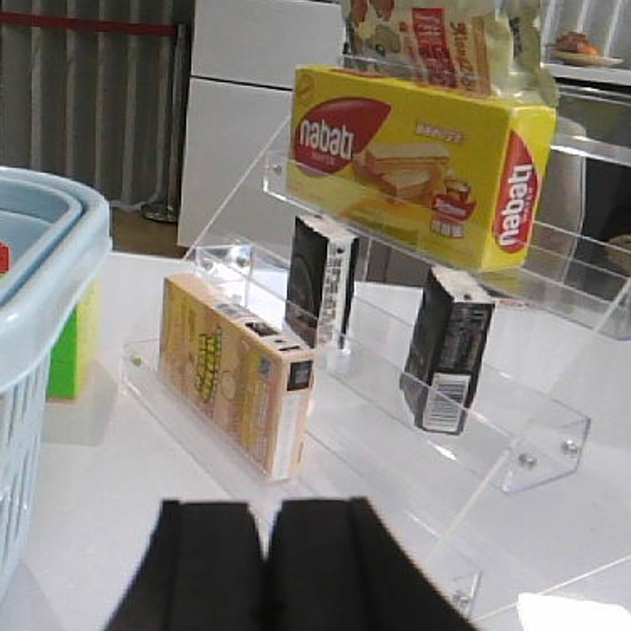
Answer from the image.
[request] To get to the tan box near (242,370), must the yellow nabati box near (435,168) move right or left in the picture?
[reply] Left
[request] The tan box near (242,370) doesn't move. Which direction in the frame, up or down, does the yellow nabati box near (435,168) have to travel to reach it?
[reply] Down
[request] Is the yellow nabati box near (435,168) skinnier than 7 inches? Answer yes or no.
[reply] Yes
